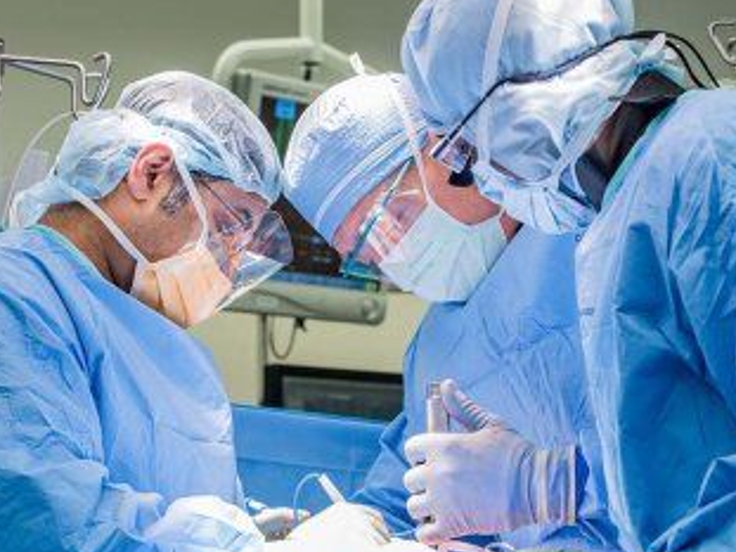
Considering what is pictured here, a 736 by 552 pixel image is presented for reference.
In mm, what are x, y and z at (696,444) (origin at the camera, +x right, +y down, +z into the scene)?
(321, 164, 1609)

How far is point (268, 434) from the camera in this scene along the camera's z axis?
2767mm

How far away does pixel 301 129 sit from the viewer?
2.57 metres

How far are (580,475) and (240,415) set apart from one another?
0.79 m

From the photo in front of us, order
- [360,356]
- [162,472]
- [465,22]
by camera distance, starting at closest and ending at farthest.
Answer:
[465,22]
[162,472]
[360,356]

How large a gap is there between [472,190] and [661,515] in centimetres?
88

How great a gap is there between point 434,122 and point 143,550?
0.61 meters

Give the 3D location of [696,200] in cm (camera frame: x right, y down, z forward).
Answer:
(31, -7, 157)

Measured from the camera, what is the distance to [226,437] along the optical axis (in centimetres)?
244

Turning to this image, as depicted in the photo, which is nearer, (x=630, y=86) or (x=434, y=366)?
(x=630, y=86)

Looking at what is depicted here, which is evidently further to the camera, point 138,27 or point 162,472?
point 138,27

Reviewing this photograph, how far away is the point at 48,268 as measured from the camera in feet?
7.21

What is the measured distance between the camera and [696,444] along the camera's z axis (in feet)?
5.28

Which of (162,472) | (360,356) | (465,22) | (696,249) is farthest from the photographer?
(360,356)

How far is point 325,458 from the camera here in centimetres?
281

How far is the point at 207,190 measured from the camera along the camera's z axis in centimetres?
246

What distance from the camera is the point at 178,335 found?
2.41 meters

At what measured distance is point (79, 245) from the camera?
240 cm

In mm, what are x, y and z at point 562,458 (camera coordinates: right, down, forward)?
(251, 236, 2133)

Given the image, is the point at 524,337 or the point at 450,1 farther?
the point at 524,337

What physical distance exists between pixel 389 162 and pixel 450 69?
0.58 m

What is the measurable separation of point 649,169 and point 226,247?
99 cm

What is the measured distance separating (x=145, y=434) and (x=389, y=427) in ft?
2.07
